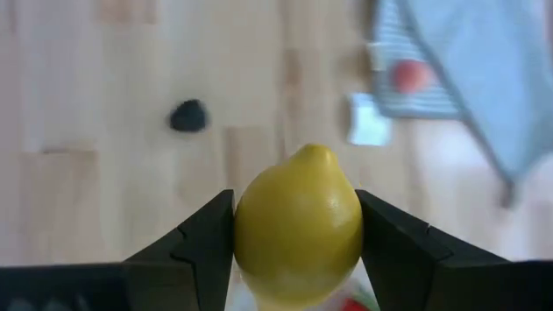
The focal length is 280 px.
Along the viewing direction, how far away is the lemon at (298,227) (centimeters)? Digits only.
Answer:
8.1
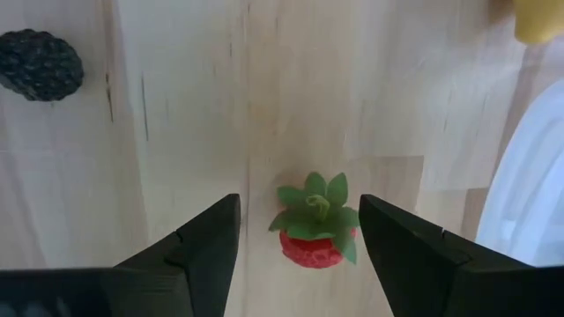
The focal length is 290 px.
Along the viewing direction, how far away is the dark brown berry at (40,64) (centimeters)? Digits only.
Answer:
8.8
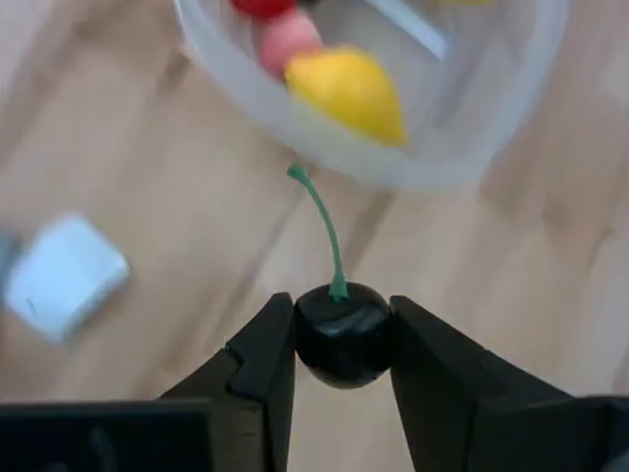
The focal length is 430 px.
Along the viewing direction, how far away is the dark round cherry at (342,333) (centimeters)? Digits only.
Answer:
9.4
